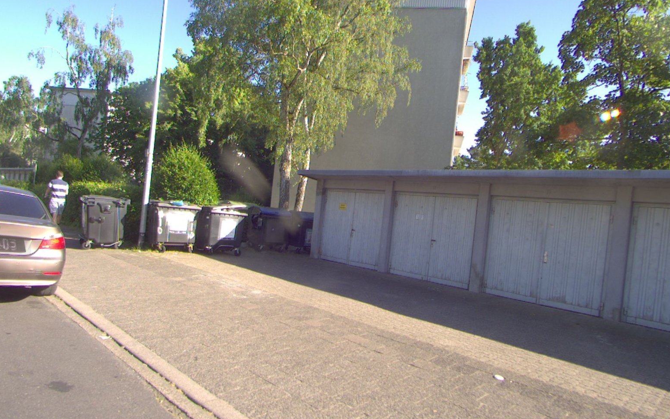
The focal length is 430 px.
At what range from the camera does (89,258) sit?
9644 mm

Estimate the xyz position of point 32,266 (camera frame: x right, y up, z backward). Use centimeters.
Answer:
(-370, -67, -525)

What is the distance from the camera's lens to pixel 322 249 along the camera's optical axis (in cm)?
1407

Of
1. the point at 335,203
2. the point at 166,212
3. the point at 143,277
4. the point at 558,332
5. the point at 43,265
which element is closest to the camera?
the point at 43,265

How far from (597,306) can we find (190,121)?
148 ft

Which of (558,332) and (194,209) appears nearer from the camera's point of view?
(558,332)

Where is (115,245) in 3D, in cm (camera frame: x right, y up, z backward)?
(-571, -89, -1117)

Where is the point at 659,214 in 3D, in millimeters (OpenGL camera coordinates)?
(6103, -86, -7970)

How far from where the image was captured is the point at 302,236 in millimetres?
14941

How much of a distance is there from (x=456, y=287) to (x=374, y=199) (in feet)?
11.5

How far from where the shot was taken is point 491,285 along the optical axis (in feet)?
33.0

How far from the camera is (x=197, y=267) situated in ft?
31.5

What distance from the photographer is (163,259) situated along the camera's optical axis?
405 inches

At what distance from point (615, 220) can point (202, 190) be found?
10221 mm

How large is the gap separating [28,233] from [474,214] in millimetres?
8903

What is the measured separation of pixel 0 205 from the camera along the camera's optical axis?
5444 millimetres

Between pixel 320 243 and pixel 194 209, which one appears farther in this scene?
pixel 320 243

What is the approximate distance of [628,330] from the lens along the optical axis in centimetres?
758

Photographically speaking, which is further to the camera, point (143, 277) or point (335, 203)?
point (335, 203)

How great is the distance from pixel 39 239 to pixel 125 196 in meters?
7.65

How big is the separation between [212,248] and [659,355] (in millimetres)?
9991

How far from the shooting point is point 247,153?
46.2 meters

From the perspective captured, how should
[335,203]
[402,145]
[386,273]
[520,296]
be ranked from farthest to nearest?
[402,145] → [335,203] → [386,273] → [520,296]
